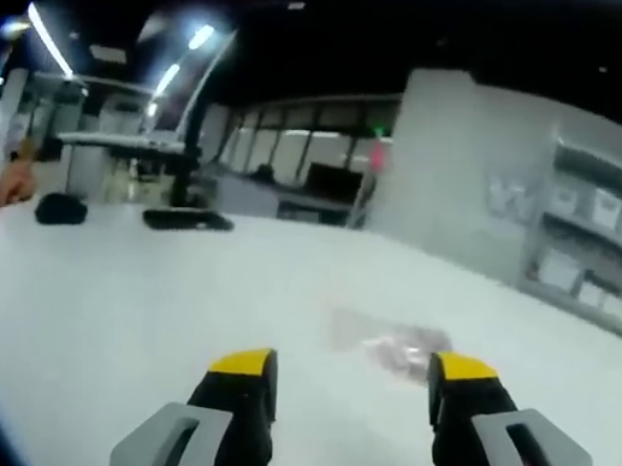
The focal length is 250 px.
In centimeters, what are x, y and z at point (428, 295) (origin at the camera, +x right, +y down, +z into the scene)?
(20.5, 11.1, 40.2)

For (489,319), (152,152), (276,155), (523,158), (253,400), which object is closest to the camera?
(253,400)

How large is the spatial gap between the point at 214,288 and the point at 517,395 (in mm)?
328

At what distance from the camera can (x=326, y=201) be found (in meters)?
2.59

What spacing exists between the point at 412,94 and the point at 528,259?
2.63 meters

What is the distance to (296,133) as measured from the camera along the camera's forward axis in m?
4.55

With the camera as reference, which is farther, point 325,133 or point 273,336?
point 325,133

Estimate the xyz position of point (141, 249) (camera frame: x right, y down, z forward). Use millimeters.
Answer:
(-211, 20, 263)

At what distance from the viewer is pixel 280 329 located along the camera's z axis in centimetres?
21.0

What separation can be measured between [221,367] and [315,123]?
468.1cm

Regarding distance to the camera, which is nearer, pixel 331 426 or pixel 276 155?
pixel 331 426

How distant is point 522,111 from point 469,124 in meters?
0.77

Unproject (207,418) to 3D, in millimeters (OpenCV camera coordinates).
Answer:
(-31, 51, 53)

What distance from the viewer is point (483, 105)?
2.35 meters

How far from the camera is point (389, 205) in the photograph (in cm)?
312.3

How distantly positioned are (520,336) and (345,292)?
311 mm

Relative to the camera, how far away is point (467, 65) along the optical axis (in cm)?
223.7

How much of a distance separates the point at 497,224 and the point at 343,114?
297.8 centimetres

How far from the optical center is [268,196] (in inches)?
86.18

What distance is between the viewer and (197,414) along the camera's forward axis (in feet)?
0.17

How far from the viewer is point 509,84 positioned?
6.728 feet

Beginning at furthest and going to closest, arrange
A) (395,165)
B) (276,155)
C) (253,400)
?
(276,155) → (395,165) → (253,400)

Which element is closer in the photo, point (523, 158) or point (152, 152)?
point (152, 152)
